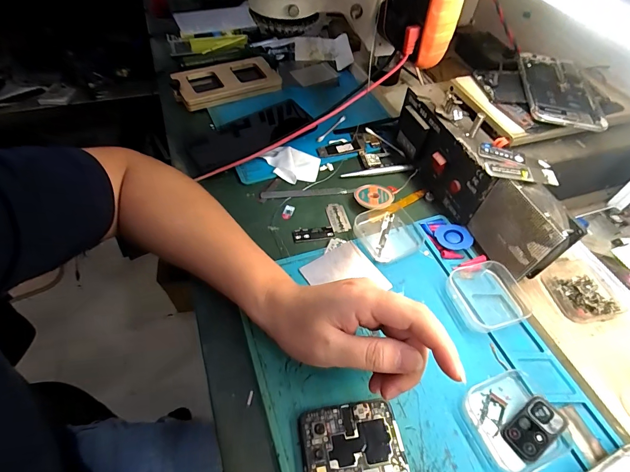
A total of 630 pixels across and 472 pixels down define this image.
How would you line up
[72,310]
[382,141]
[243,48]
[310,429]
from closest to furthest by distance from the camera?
[310,429]
[382,141]
[243,48]
[72,310]

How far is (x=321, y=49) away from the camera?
0.616 m

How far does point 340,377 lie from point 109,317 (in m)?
1.064

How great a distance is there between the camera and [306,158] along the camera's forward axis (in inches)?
17.71

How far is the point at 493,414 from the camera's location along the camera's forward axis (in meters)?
0.273

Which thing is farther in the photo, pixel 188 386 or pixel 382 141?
pixel 188 386

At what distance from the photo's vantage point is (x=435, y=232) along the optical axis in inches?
14.79

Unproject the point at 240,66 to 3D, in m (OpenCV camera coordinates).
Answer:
(-0.121, -0.277, 0.561)

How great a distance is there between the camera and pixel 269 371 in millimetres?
285

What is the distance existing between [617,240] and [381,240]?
275 mm

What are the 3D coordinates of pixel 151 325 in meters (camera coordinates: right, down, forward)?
(-0.517, 0.282, 1.089)

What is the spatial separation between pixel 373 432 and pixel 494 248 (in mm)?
223

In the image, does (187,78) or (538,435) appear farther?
(187,78)

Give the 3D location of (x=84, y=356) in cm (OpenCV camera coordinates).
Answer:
(-68.5, 35.8, 102.2)

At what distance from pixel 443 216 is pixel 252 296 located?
23.8 cm

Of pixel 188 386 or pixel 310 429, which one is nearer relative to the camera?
pixel 310 429

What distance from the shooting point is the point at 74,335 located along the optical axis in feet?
3.479

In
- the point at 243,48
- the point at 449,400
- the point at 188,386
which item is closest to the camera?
the point at 449,400

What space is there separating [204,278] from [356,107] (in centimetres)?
34.9

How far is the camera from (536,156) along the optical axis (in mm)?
346

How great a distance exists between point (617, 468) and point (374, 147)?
0.390 meters

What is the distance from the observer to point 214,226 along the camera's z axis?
1.014 ft

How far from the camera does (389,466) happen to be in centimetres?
24.3
